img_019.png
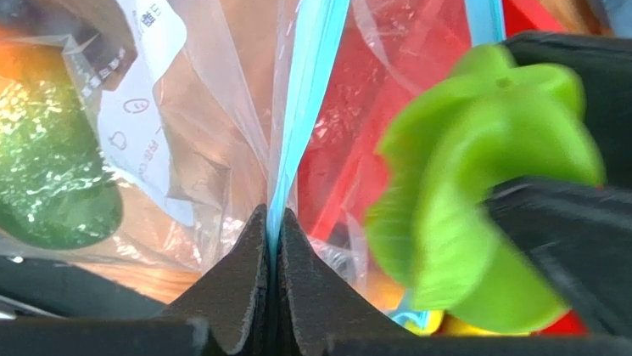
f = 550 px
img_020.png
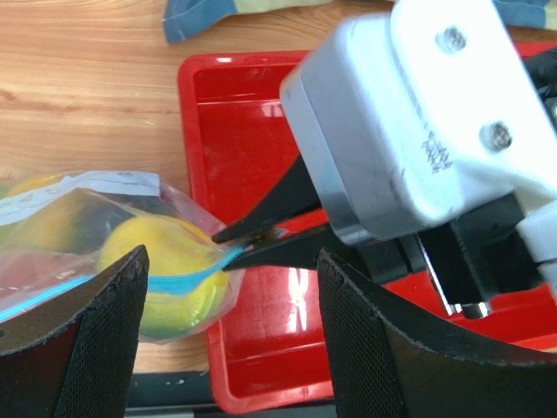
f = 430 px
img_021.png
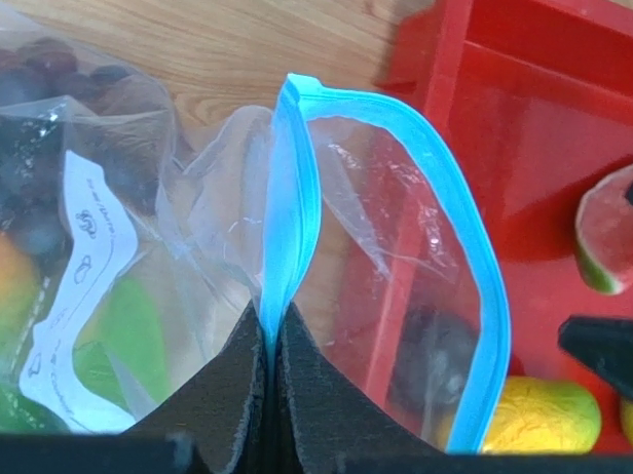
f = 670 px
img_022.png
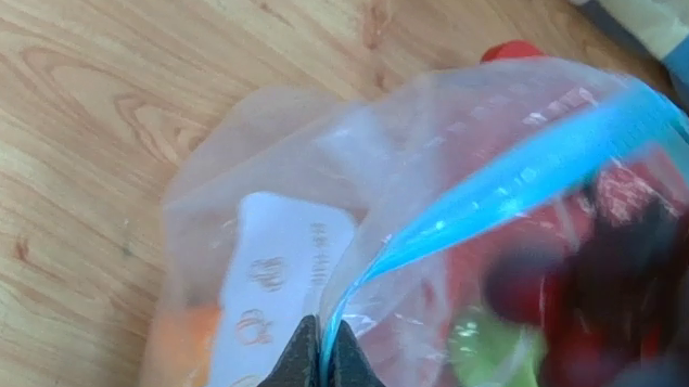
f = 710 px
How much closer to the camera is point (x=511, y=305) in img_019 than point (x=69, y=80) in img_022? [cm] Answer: 17.5 centimetres
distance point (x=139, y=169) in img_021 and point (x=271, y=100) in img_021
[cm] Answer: around 8.3 centimetres
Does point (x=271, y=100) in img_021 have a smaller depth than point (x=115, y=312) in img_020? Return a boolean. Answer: false
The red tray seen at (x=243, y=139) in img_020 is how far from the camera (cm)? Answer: around 42.9 centimetres
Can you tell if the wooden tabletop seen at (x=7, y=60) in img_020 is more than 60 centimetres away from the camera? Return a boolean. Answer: false
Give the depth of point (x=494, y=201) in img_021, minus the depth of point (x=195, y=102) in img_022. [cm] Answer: 7.9 centimetres
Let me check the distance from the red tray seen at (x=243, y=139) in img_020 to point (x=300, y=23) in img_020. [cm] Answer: around 14.4 centimetres
